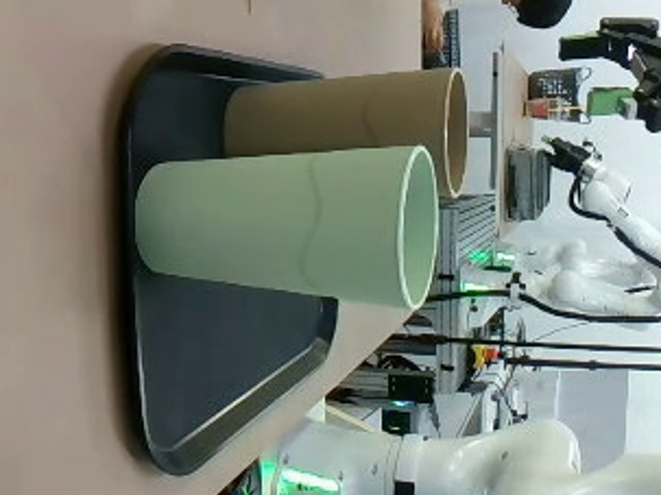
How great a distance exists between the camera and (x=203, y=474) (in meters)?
0.543

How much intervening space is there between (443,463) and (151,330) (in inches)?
22.92

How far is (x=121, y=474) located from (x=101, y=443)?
0.030 meters

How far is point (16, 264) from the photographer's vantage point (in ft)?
1.122

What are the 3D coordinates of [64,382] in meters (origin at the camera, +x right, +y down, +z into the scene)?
(-0.135, 0.067, 0.382)

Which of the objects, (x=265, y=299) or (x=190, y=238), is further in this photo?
(x=265, y=299)

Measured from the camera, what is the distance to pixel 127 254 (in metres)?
0.428

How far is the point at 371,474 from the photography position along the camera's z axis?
3.123 feet

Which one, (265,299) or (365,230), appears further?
(265,299)

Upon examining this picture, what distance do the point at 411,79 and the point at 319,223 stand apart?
0.466ft

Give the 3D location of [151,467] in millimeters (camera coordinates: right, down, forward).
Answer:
(-111, 134, 466)

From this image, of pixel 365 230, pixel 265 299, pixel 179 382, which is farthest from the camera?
pixel 265 299

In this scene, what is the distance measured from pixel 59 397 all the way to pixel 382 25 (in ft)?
2.214

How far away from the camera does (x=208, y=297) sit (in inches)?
20.90

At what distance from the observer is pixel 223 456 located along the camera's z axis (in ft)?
1.872

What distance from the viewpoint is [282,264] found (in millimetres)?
391

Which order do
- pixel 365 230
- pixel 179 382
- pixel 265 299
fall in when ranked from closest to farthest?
pixel 365 230, pixel 179 382, pixel 265 299

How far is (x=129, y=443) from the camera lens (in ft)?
1.449

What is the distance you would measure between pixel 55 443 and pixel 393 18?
75.9 cm

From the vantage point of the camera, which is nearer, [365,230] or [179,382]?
[365,230]

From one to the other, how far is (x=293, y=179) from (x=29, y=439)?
0.591 ft

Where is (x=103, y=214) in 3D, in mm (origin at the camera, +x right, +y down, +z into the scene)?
(-120, -17, 409)

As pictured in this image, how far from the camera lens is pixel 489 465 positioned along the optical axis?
92.4cm
